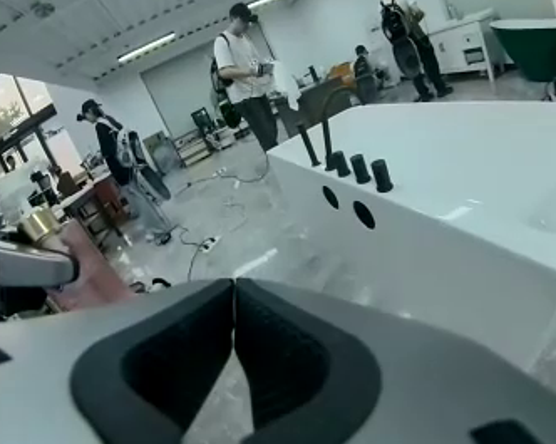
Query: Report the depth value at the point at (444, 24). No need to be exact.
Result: It's roughly 244 cm from the lens.
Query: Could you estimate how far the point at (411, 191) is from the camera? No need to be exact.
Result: Roughly 65 cm.
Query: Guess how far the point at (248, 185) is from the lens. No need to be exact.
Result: I'd estimate 279 cm.
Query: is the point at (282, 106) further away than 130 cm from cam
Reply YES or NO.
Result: YES
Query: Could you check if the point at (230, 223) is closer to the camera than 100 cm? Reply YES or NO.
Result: NO
